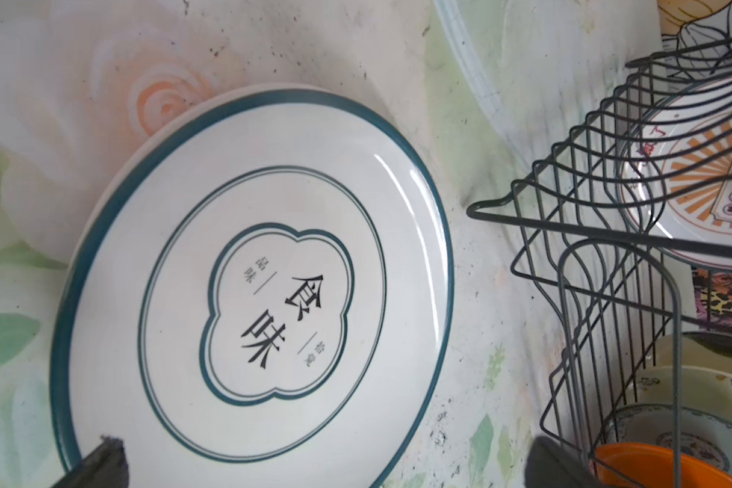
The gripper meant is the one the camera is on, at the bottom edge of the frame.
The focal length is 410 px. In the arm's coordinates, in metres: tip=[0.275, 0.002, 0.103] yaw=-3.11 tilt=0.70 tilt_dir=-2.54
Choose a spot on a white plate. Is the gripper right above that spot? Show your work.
White plate: at (253, 320)
Where the gripper would land: (213, 360)
Offset right in the picture ≈ 0.016 m
Offset up in the picture ≈ 0.011 m
Picture right, in the arm's axes = (cos(yaw), sin(yaw)) = (cos(-3.11), sin(-3.11)) = (-1.000, -0.032)
Picture up, in the arm's axes = (-sin(yaw), cos(yaw)) = (0.032, -1.000)
Move = offset right × picture right + offset up × picture up = 0.016 × (-1.000, -0.032) + 0.011 × (0.032, -1.000) = (-0.016, -0.012) m
Target = tip + move = (0.275, 0.002) + (-0.016, -0.012) = (0.259, -0.010) m
Length of the move = √((-0.016)² + (-0.012)²) = 0.02000 m
Lined up (within 0.02 m)? 0.02000 ≥ 0.02, so no
